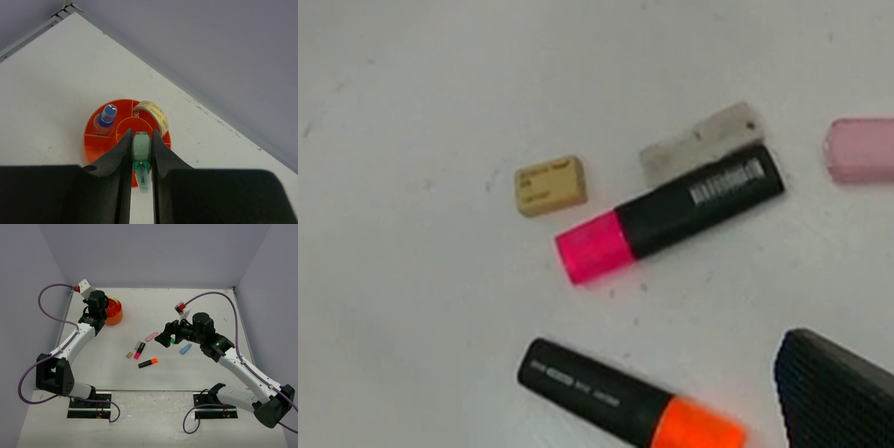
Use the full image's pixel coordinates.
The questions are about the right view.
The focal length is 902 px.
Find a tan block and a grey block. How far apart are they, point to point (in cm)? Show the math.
Tan block: pixel (550, 188), depth ≈ 43.4 cm
Grey block: pixel (696, 142), depth ≈ 40.9 cm
Offset in the image plane ≈ 6.9 cm
Depth offset = 43.4 - 40.9 = 2.5 cm
Straight-line distance = sqrt(offset in the image plane^2 + depth offset^2) = sqrt(6.9^2 + 2.5^2) = 7.3 cm
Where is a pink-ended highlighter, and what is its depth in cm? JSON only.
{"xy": [666, 213], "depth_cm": 40.1}
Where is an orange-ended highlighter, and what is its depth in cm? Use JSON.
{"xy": [630, 410], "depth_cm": 38.1}
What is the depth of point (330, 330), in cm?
48.1
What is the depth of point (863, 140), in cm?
37.6
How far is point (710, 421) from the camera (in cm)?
36.8
